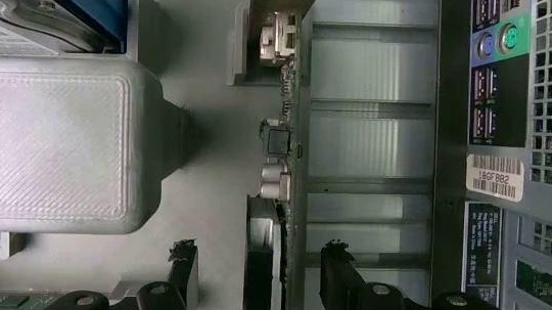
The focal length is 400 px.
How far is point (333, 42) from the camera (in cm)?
20.8
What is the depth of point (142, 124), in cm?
6.5
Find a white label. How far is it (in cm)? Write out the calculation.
Location: (494, 176)
Edge pixels: (493, 195), (497, 156)
Apparent span = sqrt((497 - 493)^2 + (195 - 156)^2) = 39 px
True span ≈ 1.7 cm
Depth = focal length * true span / apparent span = 400 * 1.7 / 39 = 17.4 cm
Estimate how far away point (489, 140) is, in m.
0.179
